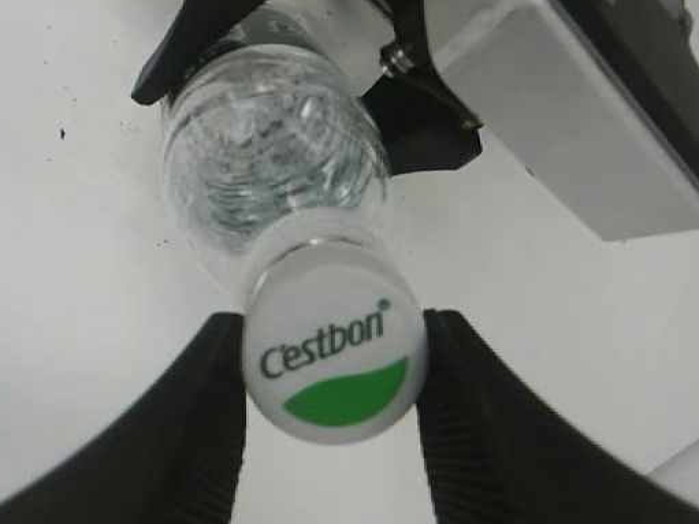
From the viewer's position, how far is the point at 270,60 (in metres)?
0.179

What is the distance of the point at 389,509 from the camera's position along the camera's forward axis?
1.343 feet

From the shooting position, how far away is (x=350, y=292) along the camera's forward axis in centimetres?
10.9

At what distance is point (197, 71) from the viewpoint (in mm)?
179

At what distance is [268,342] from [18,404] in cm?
24.6

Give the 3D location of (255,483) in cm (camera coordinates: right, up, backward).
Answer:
(-5.1, -11.9, -37.0)

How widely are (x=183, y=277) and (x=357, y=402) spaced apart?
0.199 meters

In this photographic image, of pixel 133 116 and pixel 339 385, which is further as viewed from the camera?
pixel 133 116

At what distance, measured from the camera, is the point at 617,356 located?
1.272 ft

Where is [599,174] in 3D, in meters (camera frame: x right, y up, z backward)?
(0.046, 0.016, -0.124)

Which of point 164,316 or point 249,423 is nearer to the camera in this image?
point 164,316

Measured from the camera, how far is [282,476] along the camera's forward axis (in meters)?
0.373

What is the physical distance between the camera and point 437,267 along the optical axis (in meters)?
0.325

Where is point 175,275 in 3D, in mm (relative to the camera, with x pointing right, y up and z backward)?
(-76, -6, -295)

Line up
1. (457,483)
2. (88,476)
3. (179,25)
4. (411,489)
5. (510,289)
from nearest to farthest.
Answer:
(88,476), (457,483), (179,25), (510,289), (411,489)

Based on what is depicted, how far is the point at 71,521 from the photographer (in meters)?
0.064

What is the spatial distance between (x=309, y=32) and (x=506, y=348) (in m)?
0.202

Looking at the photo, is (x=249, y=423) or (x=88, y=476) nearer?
(x=88, y=476)

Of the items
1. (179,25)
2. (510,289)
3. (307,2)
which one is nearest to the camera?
(179,25)

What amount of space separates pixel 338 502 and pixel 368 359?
1.014 ft

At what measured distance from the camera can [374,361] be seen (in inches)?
4.36

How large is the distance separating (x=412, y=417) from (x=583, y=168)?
27.5cm

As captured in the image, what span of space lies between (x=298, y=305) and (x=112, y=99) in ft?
0.582
